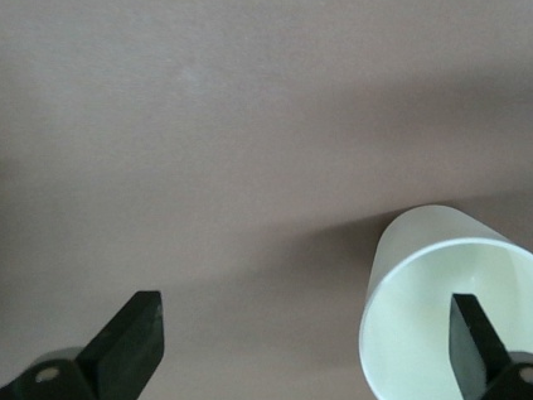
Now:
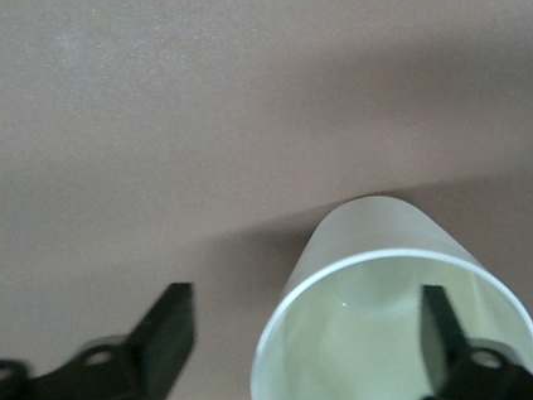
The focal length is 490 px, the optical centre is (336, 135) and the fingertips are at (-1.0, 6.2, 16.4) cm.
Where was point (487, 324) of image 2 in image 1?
[530, 320]
